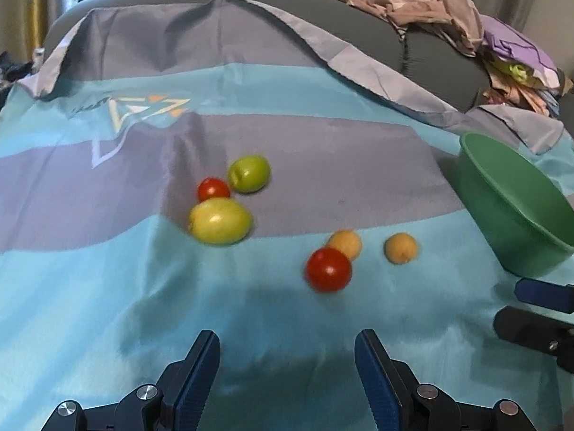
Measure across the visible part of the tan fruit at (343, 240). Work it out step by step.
Actual size ≈ 2.5 cm
Endpoints: (332, 234), (361, 251)
Size in pixels = √((361 − 332)² + (251 − 234)²) = 34 px
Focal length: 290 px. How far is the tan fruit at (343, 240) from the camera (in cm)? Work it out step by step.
Distance from the camera = focal length × actual size ÷ size in pixels = 290 × 2.5 ÷ 34 = 21.3 cm
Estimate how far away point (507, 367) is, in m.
0.17
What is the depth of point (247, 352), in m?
0.14
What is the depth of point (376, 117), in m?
0.42
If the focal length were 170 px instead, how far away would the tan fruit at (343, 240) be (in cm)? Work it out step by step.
Distance from the camera = focal length × actual size ÷ size in pixels = 170 × 2.5 ÷ 34 = 12.5 cm
